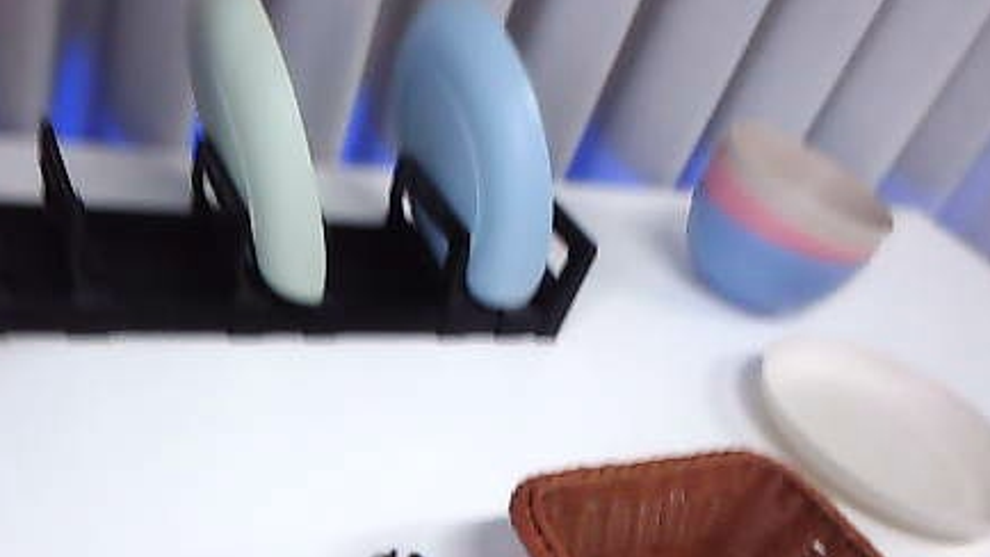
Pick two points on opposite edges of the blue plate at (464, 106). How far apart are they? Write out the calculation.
Real size ≈ 18.5 cm
Edges: (429, 7), (526, 300)
Size in the image = √((526 − 429)² + (300 − 7)²) = 309 px
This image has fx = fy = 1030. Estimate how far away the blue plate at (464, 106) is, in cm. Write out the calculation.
Depth = focal length × real size ÷ size in the image = 1030 × 18.5 ÷ 309 = 61.7 cm
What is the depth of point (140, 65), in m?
0.720
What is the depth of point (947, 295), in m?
1.002
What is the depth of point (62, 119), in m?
0.741
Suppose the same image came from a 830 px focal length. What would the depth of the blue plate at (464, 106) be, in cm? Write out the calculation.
Depth = focal length × real size ÷ size in the image = 830 × 18.5 ÷ 309 = 49.7 cm
